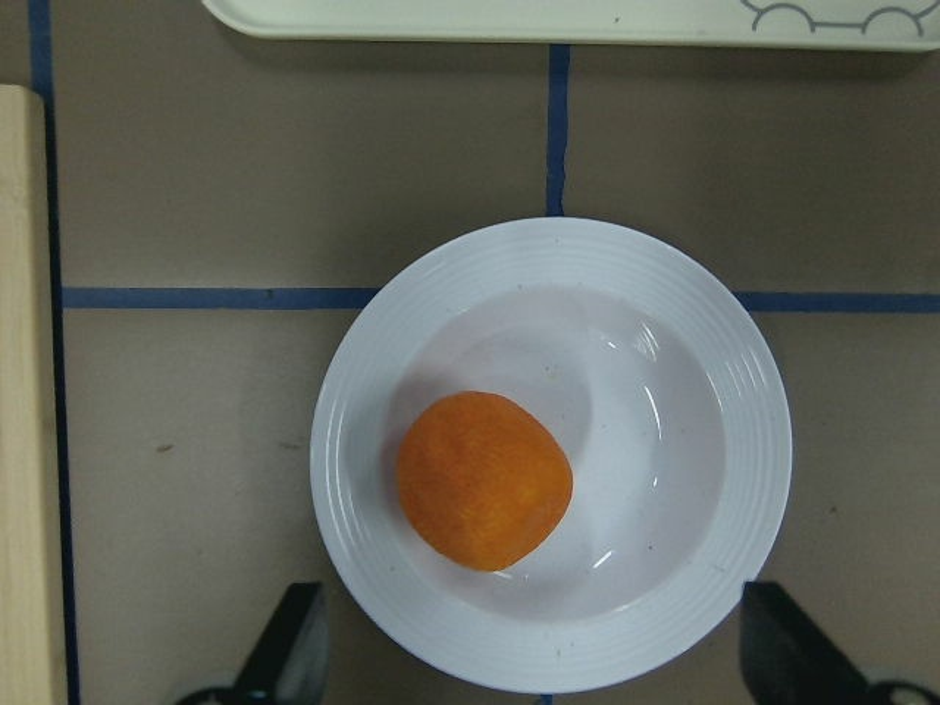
1. The gripper needs to line up with the bamboo cutting board at x=31, y=557; what side-to-side move does that take? Roughly is fine.
Left by 24cm.
2. The tray at x=876, y=25 sits on which side of the fingers, left or right?
Right.
3. What's the planar correction from the current tool axis to the round plate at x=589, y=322? Roughly is fine.
Right by 5cm; up by 5cm.
4. up or down, gripper frame, gripper line to the tray at x=876, y=25, how far
Roughly is fine.
Up by 21cm.
5. Report the depth value at the orange. Roughly is fine.
30cm.
6. How far should the end effector advance along its axis to be level with the round plate? Roughly is fine.
19cm.
